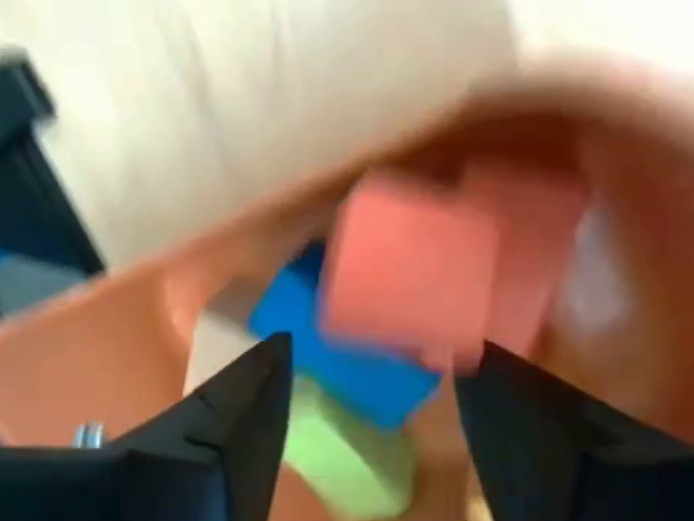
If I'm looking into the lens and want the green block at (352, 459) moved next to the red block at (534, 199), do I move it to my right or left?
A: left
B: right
A
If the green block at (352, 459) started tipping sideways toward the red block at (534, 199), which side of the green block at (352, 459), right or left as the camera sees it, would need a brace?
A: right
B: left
A
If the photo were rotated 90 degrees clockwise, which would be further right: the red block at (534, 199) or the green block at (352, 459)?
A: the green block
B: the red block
B
